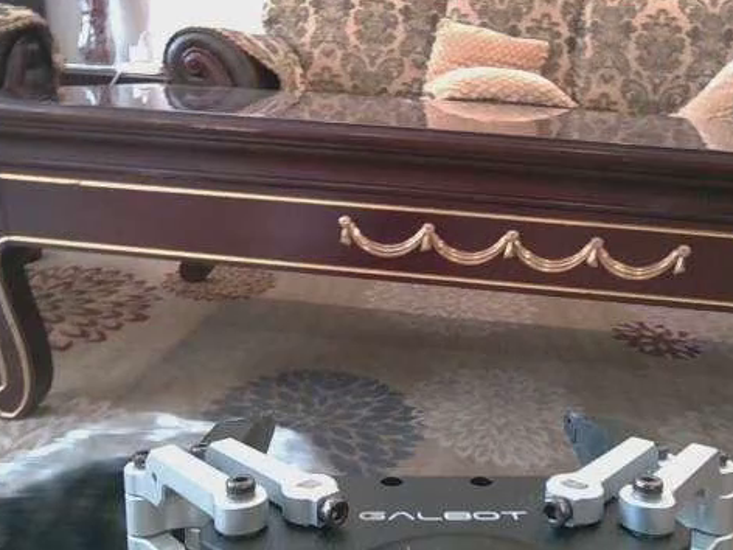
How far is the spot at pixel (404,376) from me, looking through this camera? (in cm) about 122.6 cm
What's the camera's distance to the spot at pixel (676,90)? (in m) about 2.313 m
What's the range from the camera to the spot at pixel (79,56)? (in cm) about 284.5 cm
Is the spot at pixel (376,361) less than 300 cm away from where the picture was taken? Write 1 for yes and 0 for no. 1
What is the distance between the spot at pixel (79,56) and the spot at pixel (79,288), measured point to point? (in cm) about 172.2 cm
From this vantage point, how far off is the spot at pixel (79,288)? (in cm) about 159.6 cm
